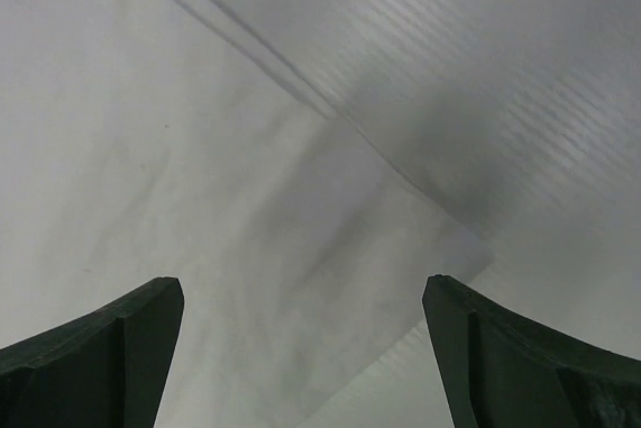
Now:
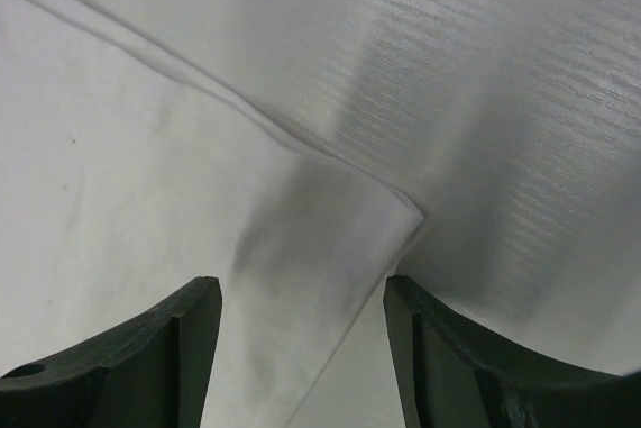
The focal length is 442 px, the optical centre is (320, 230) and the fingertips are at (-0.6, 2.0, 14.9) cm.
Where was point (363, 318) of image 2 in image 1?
[416, 327]
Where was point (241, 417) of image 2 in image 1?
[269, 403]
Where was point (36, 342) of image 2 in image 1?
[58, 309]
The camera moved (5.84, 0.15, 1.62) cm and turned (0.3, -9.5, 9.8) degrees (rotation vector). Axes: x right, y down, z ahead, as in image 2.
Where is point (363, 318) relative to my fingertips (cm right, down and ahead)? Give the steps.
Same point in image 1: (416, 327)
Lens distortion: small
Without the rotation = (416, 327) rotated by (-0.3, 9.5, -9.8) degrees = (513, 310)
Parallax in x = 513 - 363 = 150 px
Pixels from centre = 513 - 320 = 193 px
Depth = (focal length × move right - pixels from centre × move ahead) / parallax = (442 × 5.84 - 193 × 1.62) / 150 = (2581.28 - 312.66) / 150 = 2268.62 / 150 = 15.1 cm
Right of the camera = (x - centre x) × depth / focal length = (363 - 320) × 15.1 / 442 = 1.5 cm
Down from the camera = (y - centre y) × depth / focal length = (318 - 230) × 15.1 / 442 = 3.0 cm
From the fingertips = (right, down, depth) - fingertips = (1.5, 3.0, 15.1) - (-0.6, 2.0, 14.9) = (2.1, 1.0, 0.2) cm
If I closed now, would that point be between the fingertips? maybe
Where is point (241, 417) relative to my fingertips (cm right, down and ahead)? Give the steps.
Same point in image 1: (269, 403)
Lens distortion: small
Without the rotation = (269, 403) rotated by (-0.3, 9.5, -9.8) degrees = (373, 406)
Parallax in x = 373 - 241 = 132 px
Pixels from centre = 373 - 320 = 53 px
Depth = (focal length × move right - pixels from centre × move ahead) / parallax = (442 × 5.84 - 53 × 1.62) / 132 = (2581.28 - 85.86) / 132 = 2495.42 / 132 = 18.9 cm
Right of the camera = (x - centre x) × depth / focal length = (241 - 320) × 18.9 / 442 = -3.4 cm
Down from the camera = (y - centre y) × depth / focal length = (417 - 230) × 18.9 / 442 = 8.0 cm
From the fingertips = (right, down, depth) - fingertips = (-3.4, 8.0, 18.9) - (-0.6, 2.0, 14.9) = (-2.8, 6.0, 4.0) cm
If I closed now, would that point be between the fingertips? no
